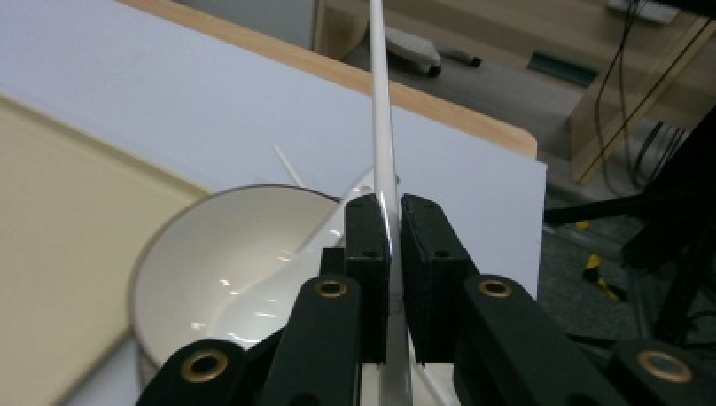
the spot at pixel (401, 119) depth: 41.3 centimetres
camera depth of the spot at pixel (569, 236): 134.4 centimetres
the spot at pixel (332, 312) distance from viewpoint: 6.3 centimetres
